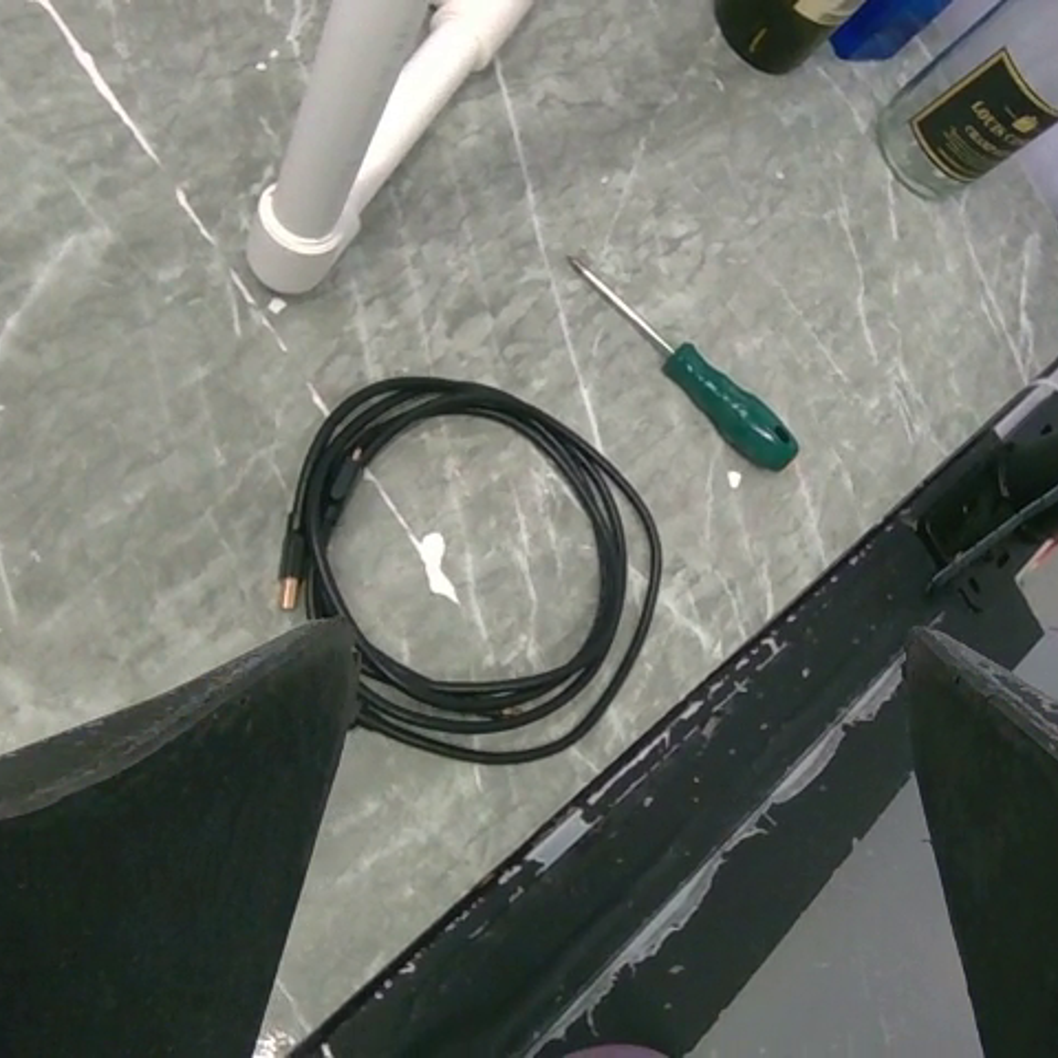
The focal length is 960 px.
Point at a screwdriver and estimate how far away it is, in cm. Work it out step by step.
Position in the image: (726, 413)
Endpoints: (579, 256), (786, 463)
Span in pixels = √((786 − 579)² + (463 − 256)²) = 293 px
True span ≈ 15.7 cm
Distance from the camera = focal length × true span / span in pixels = 960 × 15.7 / 293 = 51.4 cm
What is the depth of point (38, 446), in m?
0.354
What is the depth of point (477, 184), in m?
0.485
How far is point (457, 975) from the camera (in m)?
0.384
